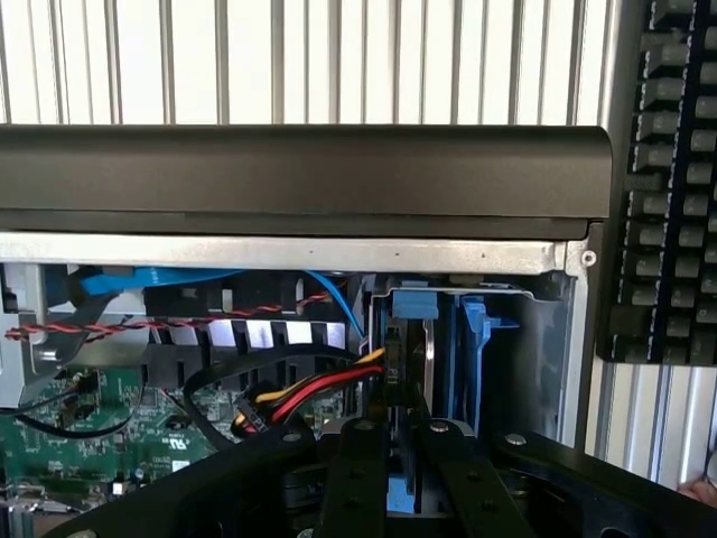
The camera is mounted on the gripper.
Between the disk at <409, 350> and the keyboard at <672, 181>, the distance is 0.220 m.
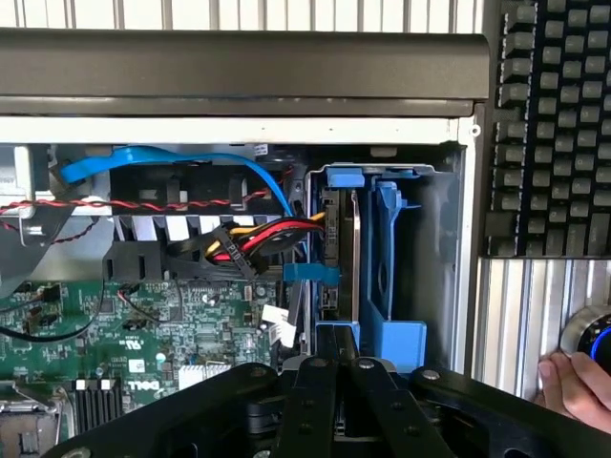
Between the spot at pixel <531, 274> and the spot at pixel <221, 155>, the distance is 0.313 m.
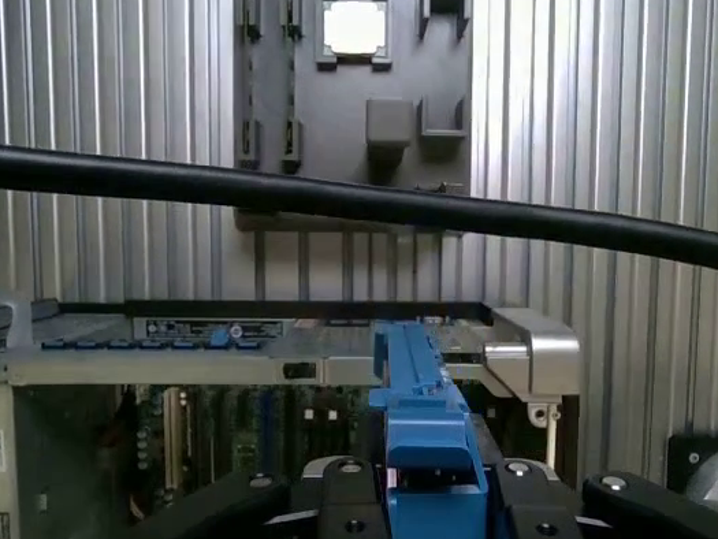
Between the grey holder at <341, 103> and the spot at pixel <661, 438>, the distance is 0.424 m.
